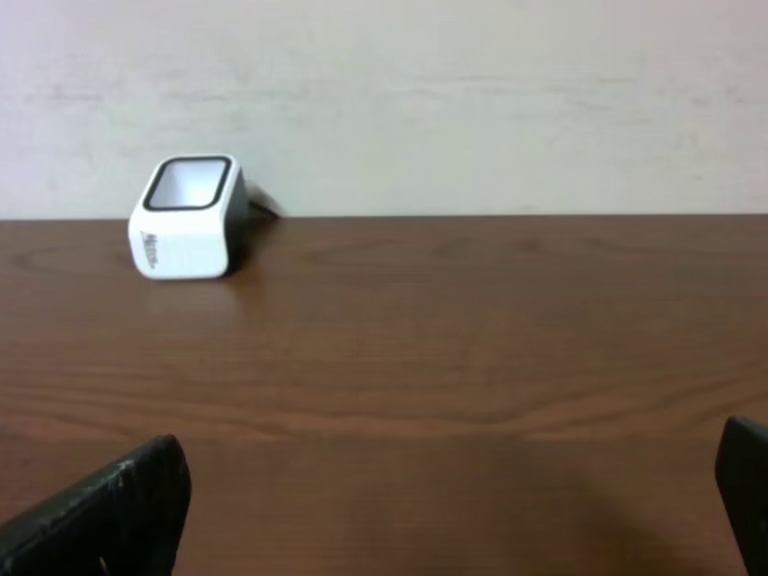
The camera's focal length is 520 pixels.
left or right to line up w/ the scanner located at (184,216)? Answer in JSON. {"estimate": "left"}
What is the projected distance from the fingertips to the scanner located at (184,216) along the approach direction (centimeters)? Answer in JSON. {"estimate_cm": 36.9}
